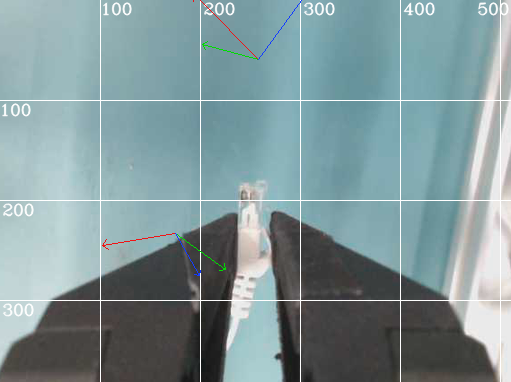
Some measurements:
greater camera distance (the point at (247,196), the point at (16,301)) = the point at (16,301)
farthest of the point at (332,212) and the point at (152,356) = the point at (332,212)
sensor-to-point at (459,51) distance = 21 centimeters
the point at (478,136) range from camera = 21 centimeters
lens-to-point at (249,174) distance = 21 centimeters
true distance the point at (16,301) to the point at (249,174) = 10 centimeters
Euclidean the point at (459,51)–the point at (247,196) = 10 centimeters
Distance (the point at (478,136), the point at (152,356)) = 17 centimeters
